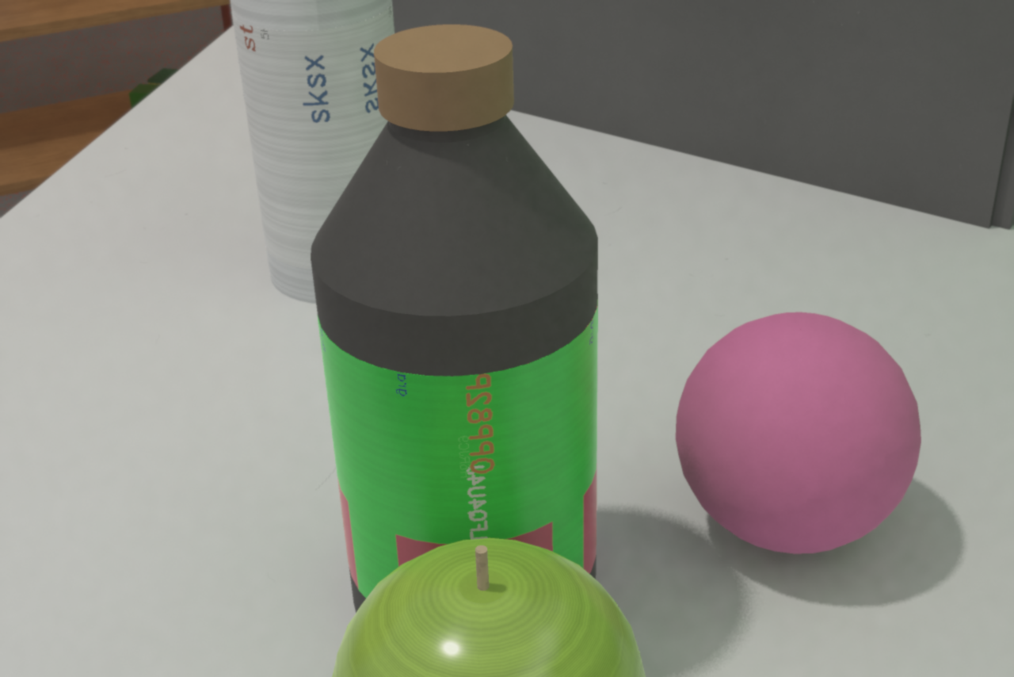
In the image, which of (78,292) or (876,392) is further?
(78,292)

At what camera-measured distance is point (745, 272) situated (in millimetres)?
514

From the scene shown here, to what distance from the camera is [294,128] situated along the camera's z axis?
465mm

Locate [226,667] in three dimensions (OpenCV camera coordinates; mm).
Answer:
(-73, 86, 346)

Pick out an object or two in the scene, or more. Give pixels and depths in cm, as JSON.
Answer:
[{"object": "bottle", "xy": [457, 321], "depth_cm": 28.4}]

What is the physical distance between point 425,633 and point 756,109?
36.8 cm

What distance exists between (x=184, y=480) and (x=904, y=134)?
319 millimetres

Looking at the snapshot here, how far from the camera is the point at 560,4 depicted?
0.612 meters

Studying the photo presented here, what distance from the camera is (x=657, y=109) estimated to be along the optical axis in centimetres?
60.7

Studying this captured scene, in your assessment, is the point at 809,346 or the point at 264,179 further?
the point at 264,179

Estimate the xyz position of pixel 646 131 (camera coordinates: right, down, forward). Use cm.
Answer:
(6.5, -9.6, 61.6)

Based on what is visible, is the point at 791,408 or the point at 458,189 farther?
the point at 791,408

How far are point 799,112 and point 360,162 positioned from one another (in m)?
0.201

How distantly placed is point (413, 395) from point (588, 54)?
1.169ft

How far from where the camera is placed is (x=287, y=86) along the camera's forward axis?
1.499 feet

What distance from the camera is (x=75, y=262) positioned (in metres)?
0.537

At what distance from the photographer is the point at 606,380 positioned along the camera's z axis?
17.86 inches

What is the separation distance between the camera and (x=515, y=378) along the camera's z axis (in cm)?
29.5
